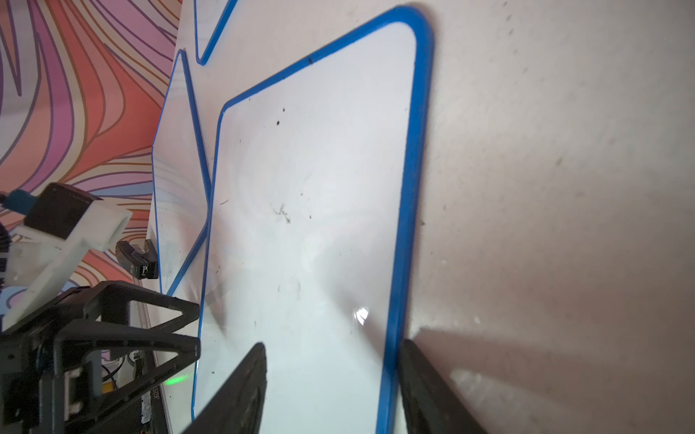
the point at x=185, y=79 depth: 36 centimeters
the point at x=330, y=119 depth (from camera): 14 centimeters
est. distance the point at x=508, y=367 to the point at x=330, y=119: 13 centimeters
